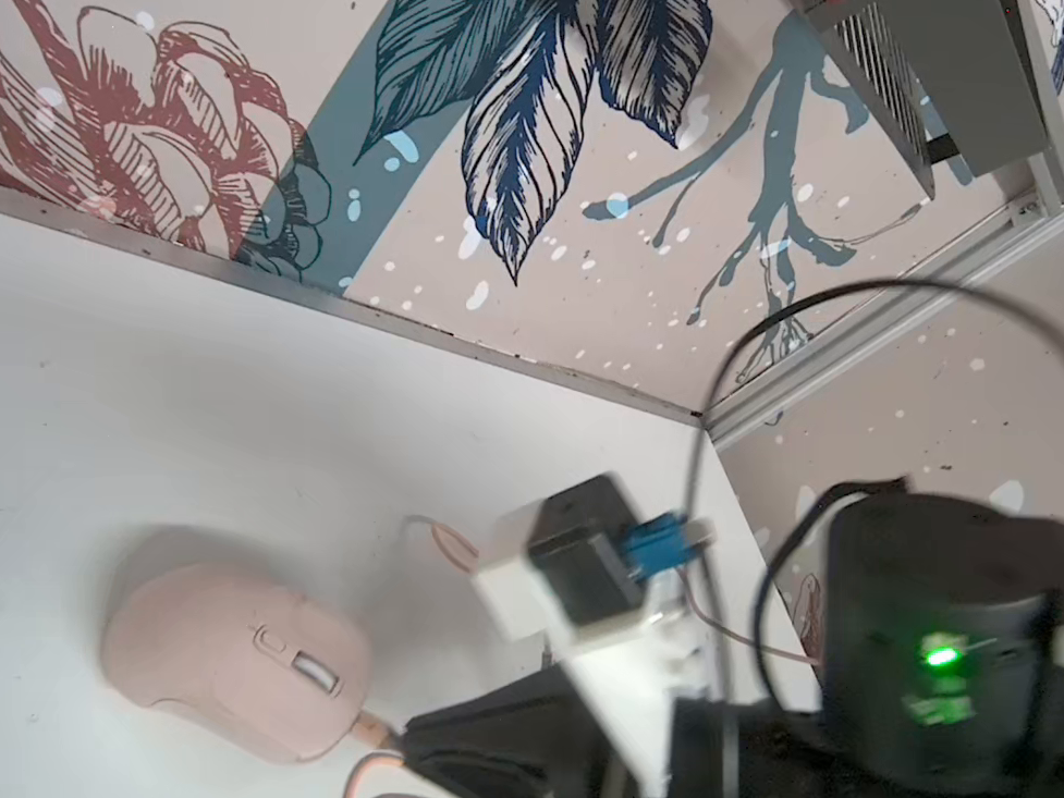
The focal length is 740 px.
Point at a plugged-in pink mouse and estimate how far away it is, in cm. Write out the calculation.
Pixel: (225, 649)
Edge pixels: (122, 606), (359, 709)
Span in the image = sqrt((359 - 122)^2 + (709 - 606)^2) = 258 px
Physical span ≈ 10.3 cm
Depth = focal length * physical span / span in the image = 740 * 10.3 / 258 = 29.5 cm
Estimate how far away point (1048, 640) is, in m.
0.187
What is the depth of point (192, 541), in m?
0.354
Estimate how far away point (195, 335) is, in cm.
41.6
